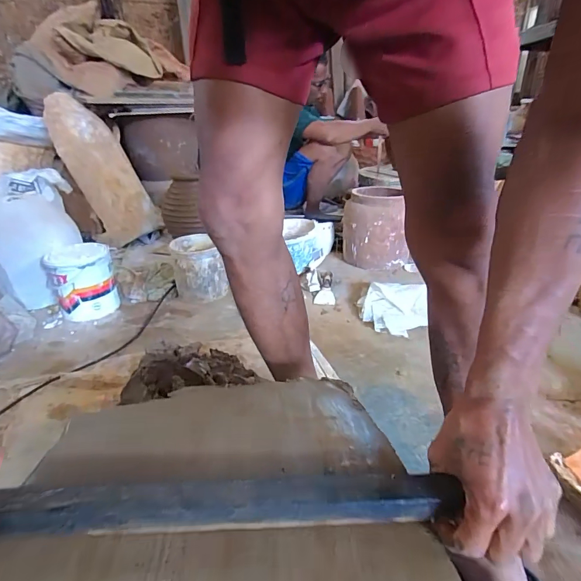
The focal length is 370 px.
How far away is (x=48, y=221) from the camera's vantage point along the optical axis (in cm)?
132.7

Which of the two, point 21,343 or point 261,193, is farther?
point 21,343

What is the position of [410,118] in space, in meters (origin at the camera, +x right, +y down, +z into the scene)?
(0.140, -0.202, 0.432)

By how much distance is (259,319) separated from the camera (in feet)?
1.744

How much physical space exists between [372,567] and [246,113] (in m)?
0.454

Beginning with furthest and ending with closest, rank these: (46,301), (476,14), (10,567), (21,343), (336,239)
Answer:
(336,239) → (46,301) → (21,343) → (476,14) → (10,567)

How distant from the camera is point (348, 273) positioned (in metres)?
1.444

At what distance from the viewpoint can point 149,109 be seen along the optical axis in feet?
6.320

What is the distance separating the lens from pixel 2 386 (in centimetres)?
86.8

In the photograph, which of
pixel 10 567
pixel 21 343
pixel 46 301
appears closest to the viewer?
pixel 10 567

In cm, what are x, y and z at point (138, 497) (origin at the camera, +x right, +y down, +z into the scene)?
(-12.7, 17.3, 30.7)

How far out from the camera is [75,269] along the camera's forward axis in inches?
41.33

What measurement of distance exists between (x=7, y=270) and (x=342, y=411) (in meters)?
1.164

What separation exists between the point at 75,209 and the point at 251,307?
1426 millimetres

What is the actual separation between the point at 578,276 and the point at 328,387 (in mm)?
287

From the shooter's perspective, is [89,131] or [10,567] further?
[89,131]

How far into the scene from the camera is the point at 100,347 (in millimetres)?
981

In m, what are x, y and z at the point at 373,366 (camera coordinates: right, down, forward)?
(0.205, 0.188, 0.907)

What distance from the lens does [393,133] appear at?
458 mm

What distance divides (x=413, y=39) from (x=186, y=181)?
1.255m

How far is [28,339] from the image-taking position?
1.038 m

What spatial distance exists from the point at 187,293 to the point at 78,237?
0.554 m

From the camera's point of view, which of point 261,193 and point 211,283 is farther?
point 211,283
